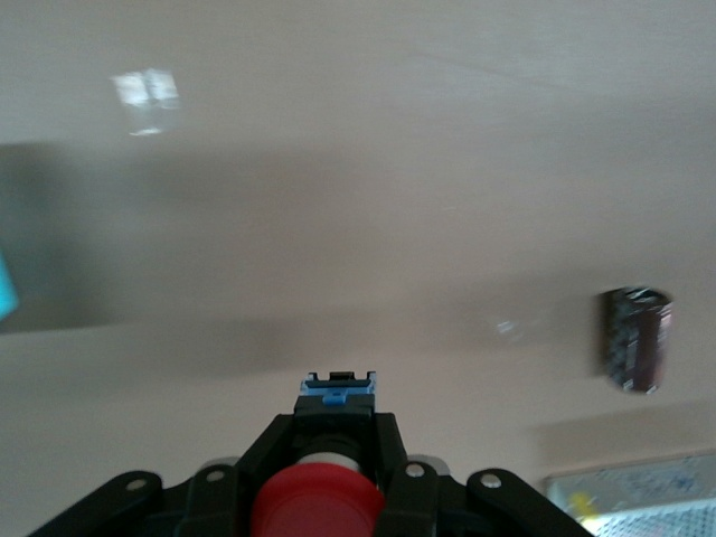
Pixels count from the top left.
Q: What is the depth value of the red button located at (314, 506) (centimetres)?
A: 10.4cm
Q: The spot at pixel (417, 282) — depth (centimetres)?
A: 27.0cm
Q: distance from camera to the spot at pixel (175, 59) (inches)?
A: 8.9in
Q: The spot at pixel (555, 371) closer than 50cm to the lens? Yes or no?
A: yes
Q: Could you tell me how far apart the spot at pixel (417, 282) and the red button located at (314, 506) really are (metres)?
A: 0.180m
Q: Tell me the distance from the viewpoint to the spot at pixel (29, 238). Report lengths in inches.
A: 9.9in
